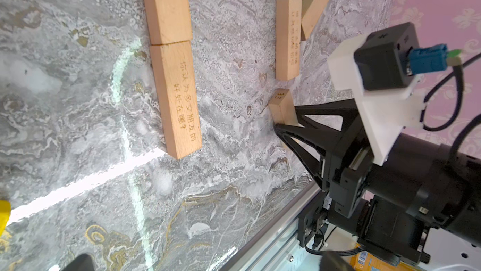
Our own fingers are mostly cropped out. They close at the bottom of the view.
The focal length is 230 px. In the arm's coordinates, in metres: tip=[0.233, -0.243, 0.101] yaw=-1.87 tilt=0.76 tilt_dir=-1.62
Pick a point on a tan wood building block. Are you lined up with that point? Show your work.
Tan wood building block: at (171, 57)
Spot straight below the gripper: (118, 180)
Offset right in the picture: about 0.036 m
Offset up in the picture: about 0.075 m
Picture right, in the arm's axes = (cos(yaw), sin(yaw)) = (cos(-1.87), sin(-1.87)) = (-0.295, -0.956)
Picture up, in the arm's axes = (-sin(yaw), cos(yaw)) = (0.956, -0.295)
Move = offset right * picture right + offset up * picture up = 0.036 * (-0.295, -0.956) + 0.075 * (0.956, -0.295) = (0.061, -0.057) m
Goal = tip + move = (0.233, -0.243) + (0.061, -0.057) = (0.294, -0.300) m
Length of the move = sqrt(0.061^2 + (-0.057)^2) = 0.083 m
Lined up (within 0.02 m)? 0.083 >= 0.02, so no
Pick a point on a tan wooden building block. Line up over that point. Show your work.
Tan wooden building block: at (289, 5)
Spot straight below the gripper: (118, 180)
Offset right in the picture: about 0.172 m
Offset up in the picture: about 0.118 m
Picture right, in the arm's axes = (cos(yaw), sin(yaw)) = (cos(-1.87), sin(-1.87)) = (-0.295, -0.956)
Picture up, in the arm's axes = (-sin(yaw), cos(yaw)) = (0.956, -0.295)
Move = offset right * picture right + offset up * picture up = 0.172 * (-0.295, -0.956) + 0.118 * (0.956, -0.295) = (0.062, -0.199) m
Goal = tip + move = (0.233, -0.243) + (0.062, -0.199) = (0.295, -0.442) m
Length of the move = sqrt(0.062^2 + (-0.199)^2) = 0.208 m
Lined up before moving (within 0.02 m)? 0.208 >= 0.02, so no
